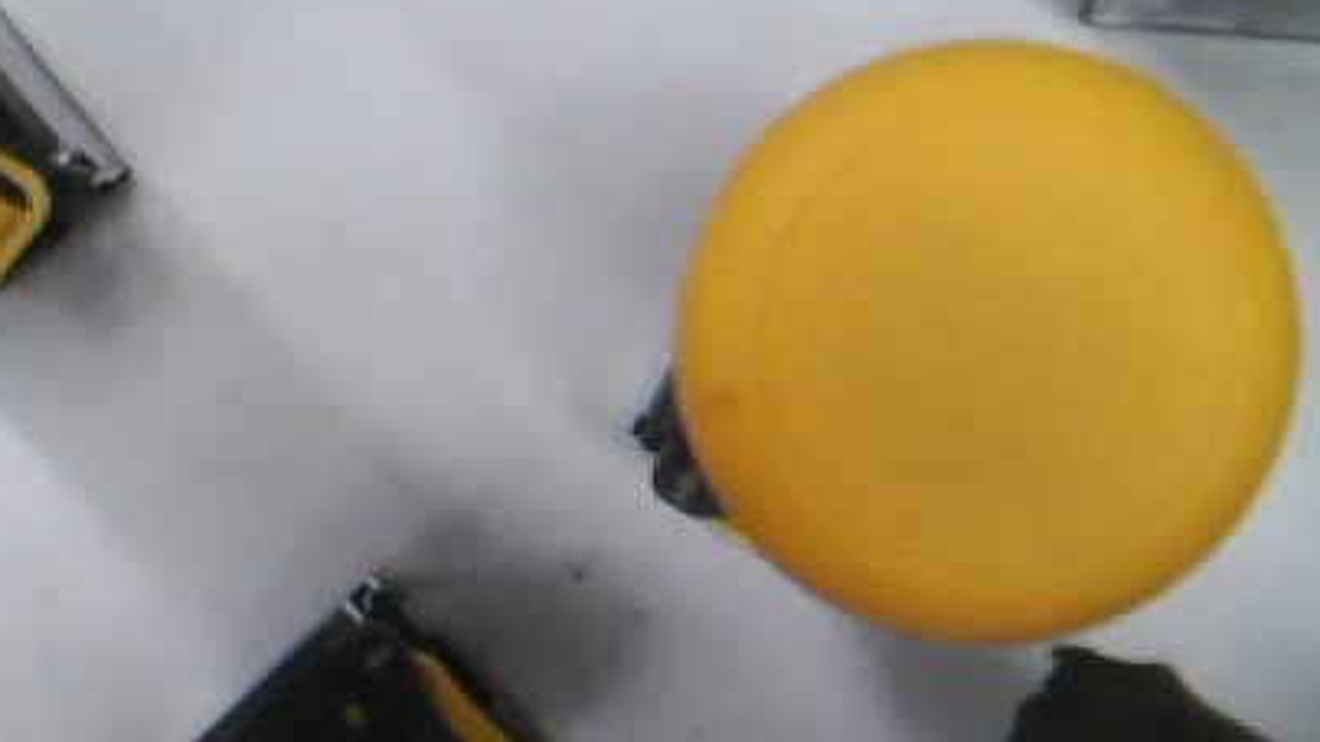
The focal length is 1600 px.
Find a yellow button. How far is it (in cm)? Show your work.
Pixel: (991, 335)
Endpoints: (681, 341), (1295, 341)
Size in pixels = 1295 − 681 = 614 px
Actual size ≈ 3.7 cm
Distance = focal length × actual size / size in pixels = 1600 × 3.7 / 614 = 9.6 cm
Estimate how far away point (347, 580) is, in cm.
18.0
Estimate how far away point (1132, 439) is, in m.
0.099
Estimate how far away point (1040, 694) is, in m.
0.108
